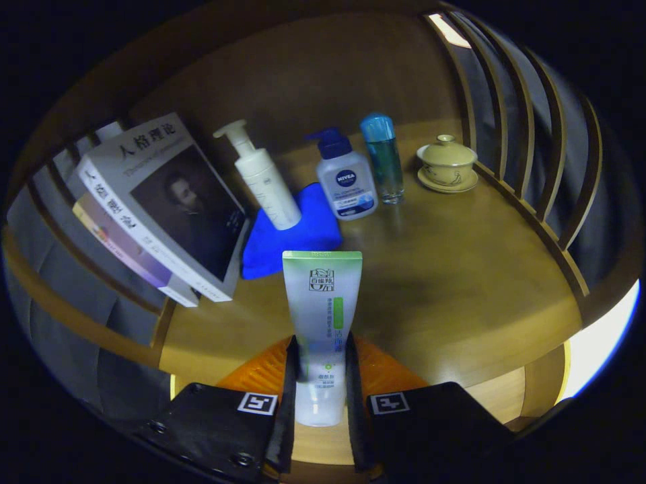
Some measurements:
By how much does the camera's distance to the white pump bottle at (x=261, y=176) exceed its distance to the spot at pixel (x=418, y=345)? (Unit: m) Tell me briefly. Estimated 0.092 m.
